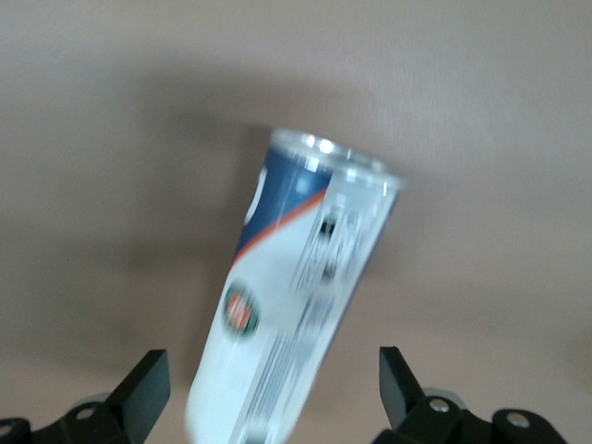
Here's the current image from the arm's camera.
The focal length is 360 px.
Q1. Could you estimate how far the can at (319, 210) is from the fingertips of the gripper? I need it in centimeters. No need to be exact. Answer in JSON.
A1. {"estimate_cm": 7}

